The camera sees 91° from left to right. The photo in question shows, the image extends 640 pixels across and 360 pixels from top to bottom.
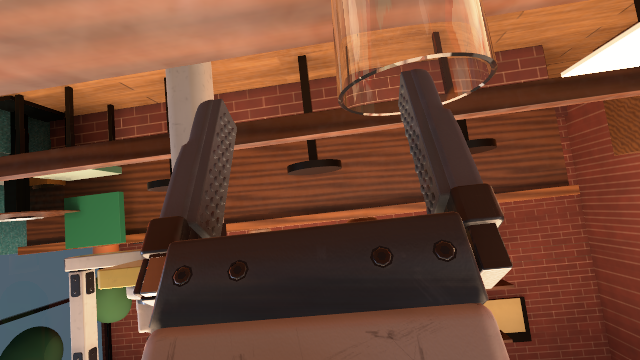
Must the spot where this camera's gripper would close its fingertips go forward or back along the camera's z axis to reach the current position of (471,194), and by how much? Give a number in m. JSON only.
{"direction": "back", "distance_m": 0.045}

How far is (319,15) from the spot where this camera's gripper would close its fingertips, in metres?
0.140

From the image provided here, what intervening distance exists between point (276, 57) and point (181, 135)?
1.348 meters

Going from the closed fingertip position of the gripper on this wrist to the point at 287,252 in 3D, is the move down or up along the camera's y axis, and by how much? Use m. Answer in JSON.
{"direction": "down", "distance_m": 0.048}

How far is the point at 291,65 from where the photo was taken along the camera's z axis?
199.3cm

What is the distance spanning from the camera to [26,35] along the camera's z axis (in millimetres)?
218

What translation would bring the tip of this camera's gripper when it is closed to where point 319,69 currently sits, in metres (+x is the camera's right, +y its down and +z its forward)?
(0.000, -0.705, 1.967)

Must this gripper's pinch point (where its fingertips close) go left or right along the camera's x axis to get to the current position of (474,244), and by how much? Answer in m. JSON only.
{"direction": "right", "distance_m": 0.040}

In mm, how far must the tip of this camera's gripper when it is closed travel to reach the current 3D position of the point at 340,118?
684

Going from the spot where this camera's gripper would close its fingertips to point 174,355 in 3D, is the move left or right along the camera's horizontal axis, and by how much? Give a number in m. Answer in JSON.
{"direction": "left", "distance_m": 0.025}

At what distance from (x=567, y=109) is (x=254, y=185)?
3889 millimetres

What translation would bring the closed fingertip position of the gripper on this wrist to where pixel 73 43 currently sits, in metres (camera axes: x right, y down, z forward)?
(-0.180, -0.070, 0.107)

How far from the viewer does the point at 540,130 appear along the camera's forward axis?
6.835ft

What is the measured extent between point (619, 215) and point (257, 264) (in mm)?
4442

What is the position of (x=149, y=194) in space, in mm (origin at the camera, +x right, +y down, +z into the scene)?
(-1264, 108, 2328)

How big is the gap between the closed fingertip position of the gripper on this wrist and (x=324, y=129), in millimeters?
679

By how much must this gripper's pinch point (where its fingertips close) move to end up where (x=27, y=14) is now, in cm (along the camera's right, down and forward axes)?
(-18.2, -7.3, 7.2)

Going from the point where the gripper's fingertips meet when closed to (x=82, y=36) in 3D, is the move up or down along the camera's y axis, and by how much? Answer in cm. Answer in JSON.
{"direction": "up", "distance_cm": 7.2}

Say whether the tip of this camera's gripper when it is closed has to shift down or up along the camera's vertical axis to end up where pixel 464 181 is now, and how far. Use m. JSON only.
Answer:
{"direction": "down", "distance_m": 0.032}

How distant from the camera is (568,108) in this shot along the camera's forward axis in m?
3.772
